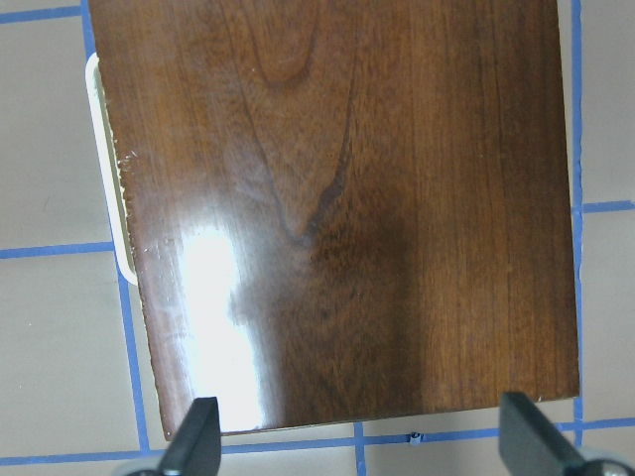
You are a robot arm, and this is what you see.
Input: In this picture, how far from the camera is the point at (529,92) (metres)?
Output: About 0.258 metres
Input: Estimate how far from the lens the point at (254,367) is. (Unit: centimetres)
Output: About 28.1 centimetres
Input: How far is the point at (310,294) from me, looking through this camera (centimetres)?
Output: About 27.5 centimetres
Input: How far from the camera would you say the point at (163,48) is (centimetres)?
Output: About 25.8 centimetres
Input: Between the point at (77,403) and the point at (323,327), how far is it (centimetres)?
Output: About 38.1 centimetres
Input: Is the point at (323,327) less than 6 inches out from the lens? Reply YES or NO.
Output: NO
